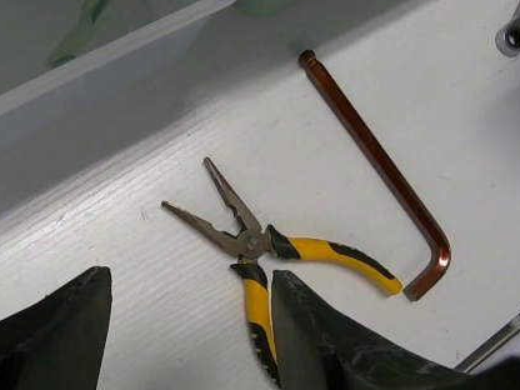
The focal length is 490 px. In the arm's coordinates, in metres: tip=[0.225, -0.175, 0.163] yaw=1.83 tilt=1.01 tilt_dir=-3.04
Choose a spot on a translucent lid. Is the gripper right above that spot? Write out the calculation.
Translucent lid: at (4, 33)
Spot straight below the gripper: (140, 278)
Gap right in the image: about -0.083 m
Gap up in the image: about 0.142 m
Image right, in the arm's axes = (cos(yaw), sin(yaw)) = (cos(1.83), sin(1.83)) = (-0.256, 0.967)
Image up, in the arm's axes = (-sin(yaw), cos(yaw)) = (-0.967, -0.256)
Move = gap right * image right + gap up * image up = -0.083 * (-0.256, 0.967) + 0.142 * (-0.967, -0.256) = (-0.116, -0.117) m
Target = tip + move = (0.225, -0.175) + (-0.116, -0.117) = (0.109, -0.292) m
Length of the move = sqrt((-0.116)^2 + (-0.117)^2) = 0.165 m
Lined up (within 0.02 m)? 0.165 >= 0.02, so no
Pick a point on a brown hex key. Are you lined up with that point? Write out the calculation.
Brown hex key: at (386, 170)
Spot straight below the gripper: (140, 278)
Gap right in the image: about 0.162 m
Gap up in the image: about 0.071 m
Image right, in the arm's axes = (cos(yaw), sin(yaw)) = (cos(1.83), sin(1.83)) = (-0.256, 0.967)
Image up, in the arm's axes = (-sin(yaw), cos(yaw)) = (-0.967, -0.256)
Move = gap right * image right + gap up * image up = 0.162 * (-0.256, 0.967) + 0.071 * (-0.967, -0.256) = (-0.110, 0.138) m
Target = tip + move = (0.225, -0.175) + (-0.110, 0.138) = (0.115, -0.037) m
Length of the move = sqrt((-0.110)^2 + 0.138^2) = 0.176 m
Lined up (within 0.02 m)? 0.176 >= 0.02, so no
